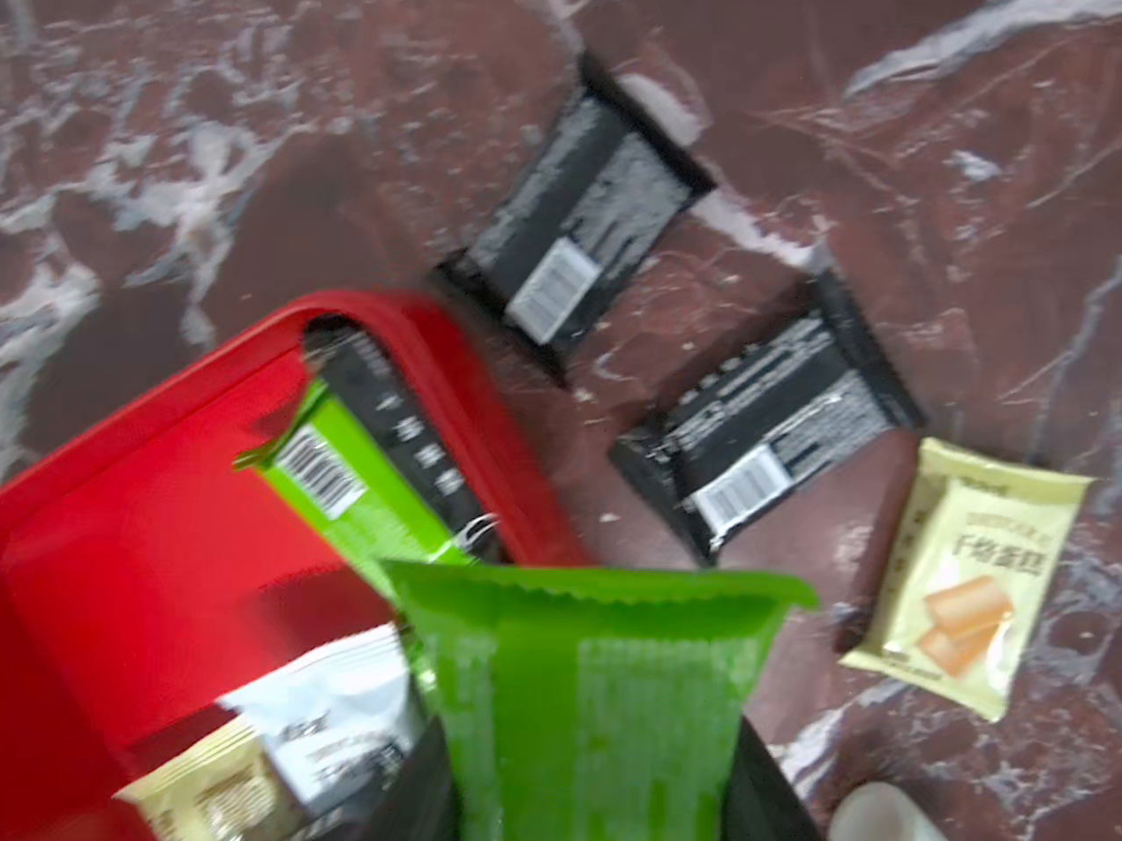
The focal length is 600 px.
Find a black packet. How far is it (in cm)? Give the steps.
Pixel: (595, 200)
Opposite edges: (497, 323), (650, 117)
Apparent size = sqrt((650 - 497)^2 + (323 - 117)^2) = 257 px
Physical size ≈ 7.0 cm
Depth = focal length * physical size / apparent size = 600 * 7.0 / 257 = 16.3 cm
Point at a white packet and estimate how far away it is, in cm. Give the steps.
Pixel: (330, 711)
Opposite edges: (266, 748), (410, 691)
Apparent size = sqrt((410 - 266)^2 + (748 - 691)^2) = 155 px
Physical size ≈ 5.0 cm
Depth = focal length * physical size / apparent size = 600 * 5.0 / 155 = 19.4 cm
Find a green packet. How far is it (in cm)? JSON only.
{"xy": [595, 671], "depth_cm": 7.3}
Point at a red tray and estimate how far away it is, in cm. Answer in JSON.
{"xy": [1, 674], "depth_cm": 19.5}
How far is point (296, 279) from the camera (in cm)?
19.2
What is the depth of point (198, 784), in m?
0.202
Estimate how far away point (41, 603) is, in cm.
20.7
